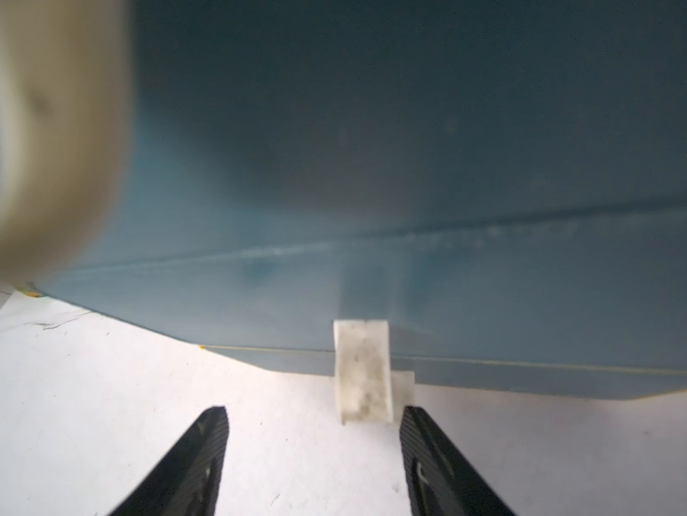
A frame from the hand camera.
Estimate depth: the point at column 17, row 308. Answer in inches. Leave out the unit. 13.6
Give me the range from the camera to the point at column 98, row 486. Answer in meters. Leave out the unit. 0.200
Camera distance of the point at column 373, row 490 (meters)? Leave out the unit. 0.155
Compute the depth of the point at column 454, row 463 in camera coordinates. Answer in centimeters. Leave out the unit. 7.3
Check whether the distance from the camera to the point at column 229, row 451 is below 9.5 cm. No.
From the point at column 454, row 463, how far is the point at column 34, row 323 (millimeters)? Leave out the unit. 477
